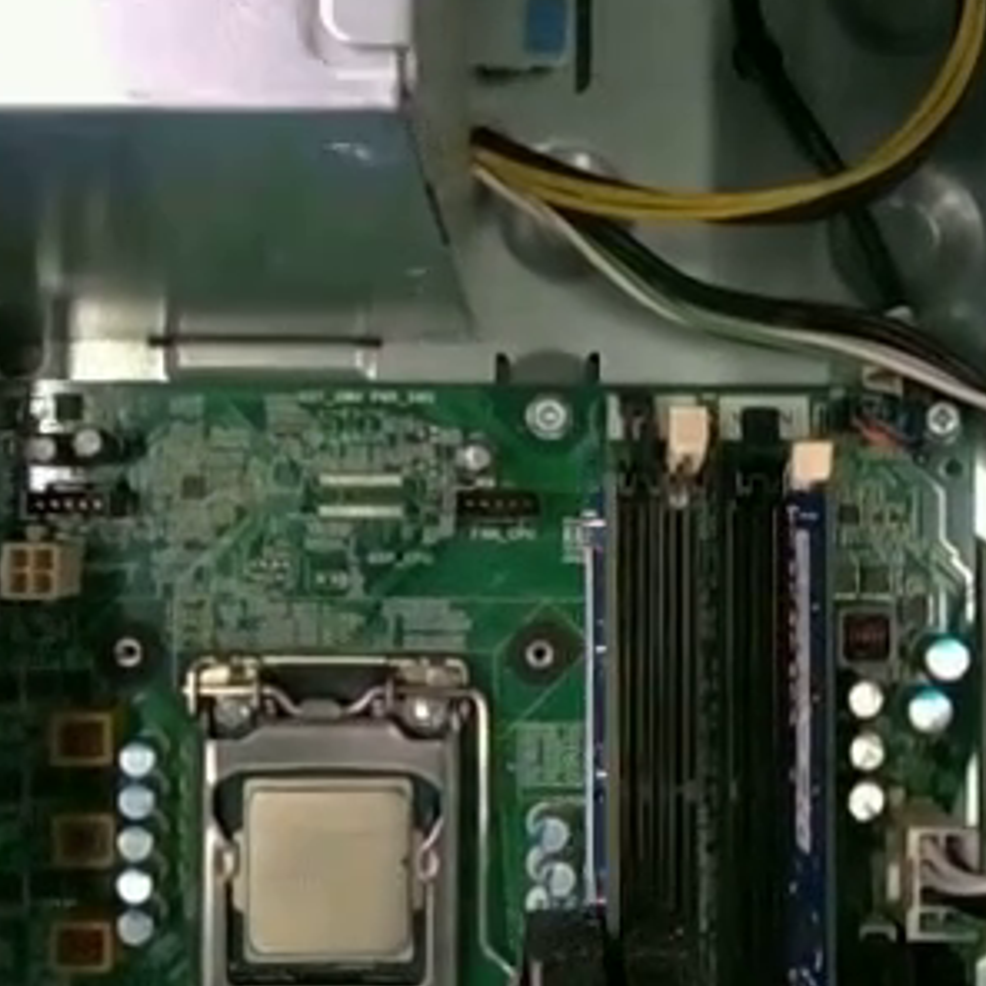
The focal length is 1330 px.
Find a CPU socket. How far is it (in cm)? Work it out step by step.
Location: (331, 757)
Edge pixels: (204, 846), (461, 846)
Size in the image = 461 - 204 = 257 px
True size ~ 4.5 cm
Distance from the camera = focal length * true size / size in the image = 1330 * 4.5 / 257 = 23.3 cm
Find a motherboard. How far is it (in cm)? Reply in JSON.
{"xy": [154, 741], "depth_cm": 23.7}
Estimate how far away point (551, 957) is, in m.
0.14
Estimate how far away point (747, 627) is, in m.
0.23
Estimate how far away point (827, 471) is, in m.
0.23
